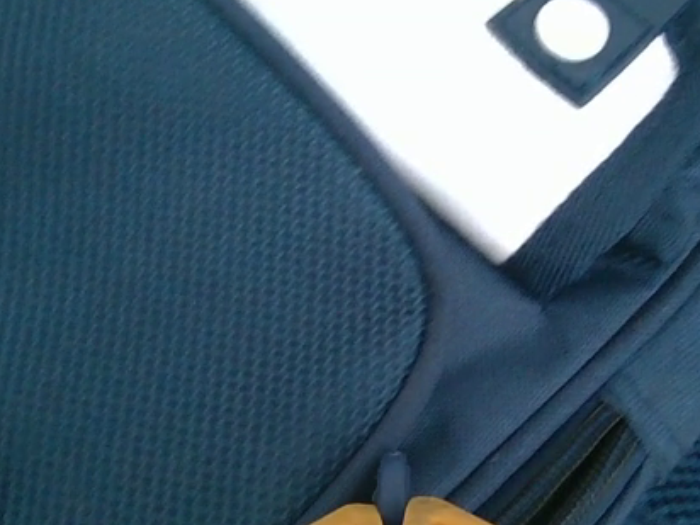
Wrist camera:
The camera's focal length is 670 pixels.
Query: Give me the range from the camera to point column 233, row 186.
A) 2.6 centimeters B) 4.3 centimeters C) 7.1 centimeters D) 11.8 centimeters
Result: D)
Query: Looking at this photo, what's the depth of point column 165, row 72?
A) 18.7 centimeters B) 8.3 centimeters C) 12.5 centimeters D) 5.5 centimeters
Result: C)
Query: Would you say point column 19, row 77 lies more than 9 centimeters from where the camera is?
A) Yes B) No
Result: A)
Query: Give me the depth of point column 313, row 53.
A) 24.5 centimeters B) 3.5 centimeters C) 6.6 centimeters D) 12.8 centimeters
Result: D)
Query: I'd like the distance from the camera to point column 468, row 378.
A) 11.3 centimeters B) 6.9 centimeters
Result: A)
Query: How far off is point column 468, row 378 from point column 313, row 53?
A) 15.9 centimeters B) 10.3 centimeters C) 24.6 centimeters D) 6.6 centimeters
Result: D)
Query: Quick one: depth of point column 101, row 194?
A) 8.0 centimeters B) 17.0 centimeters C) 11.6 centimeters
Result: C)
